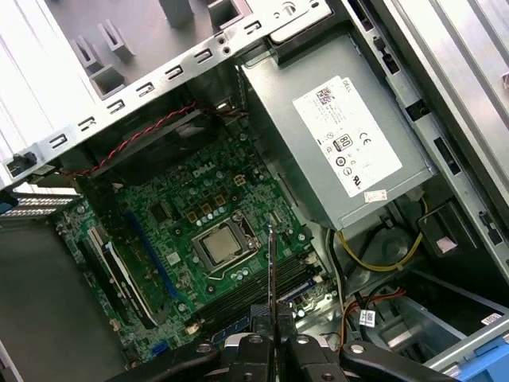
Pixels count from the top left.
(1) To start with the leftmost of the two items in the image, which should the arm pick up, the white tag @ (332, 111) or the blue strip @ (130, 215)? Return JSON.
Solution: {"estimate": "the blue strip"}
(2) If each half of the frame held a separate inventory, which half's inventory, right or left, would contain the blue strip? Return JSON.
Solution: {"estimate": "left"}
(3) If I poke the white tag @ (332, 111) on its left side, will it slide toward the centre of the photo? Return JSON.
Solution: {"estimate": "no"}
